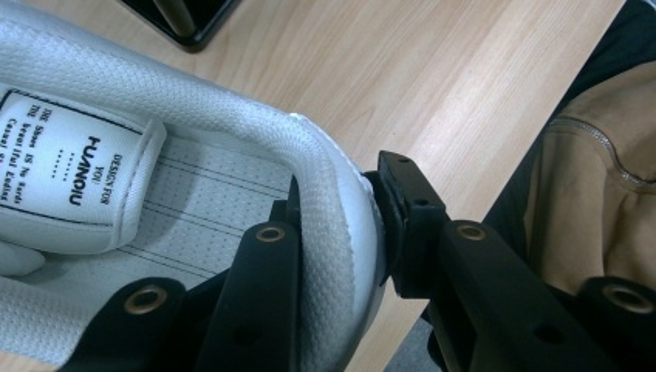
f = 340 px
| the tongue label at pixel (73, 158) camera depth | 118 millimetres. |
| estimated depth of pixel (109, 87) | 95 millimetres. |
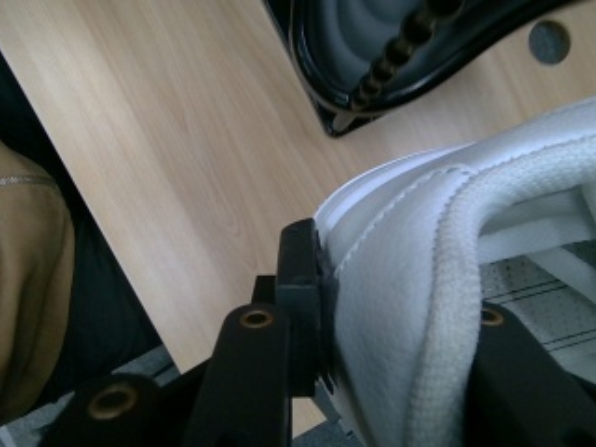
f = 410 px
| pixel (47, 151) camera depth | 474 millimetres. |
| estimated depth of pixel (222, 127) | 413 millimetres. |
